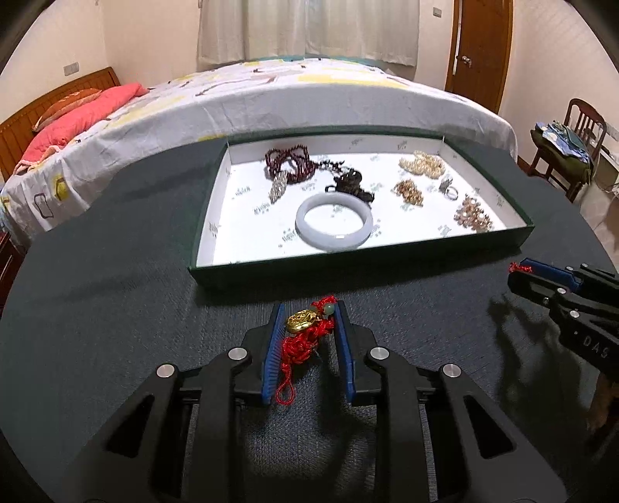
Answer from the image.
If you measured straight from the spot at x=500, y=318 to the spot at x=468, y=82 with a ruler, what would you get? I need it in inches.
96.6 inches
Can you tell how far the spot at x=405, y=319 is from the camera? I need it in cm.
15.2 centimetres
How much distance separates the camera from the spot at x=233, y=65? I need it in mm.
1194 millimetres
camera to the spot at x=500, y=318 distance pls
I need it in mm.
144 millimetres
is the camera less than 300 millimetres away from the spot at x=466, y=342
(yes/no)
Yes
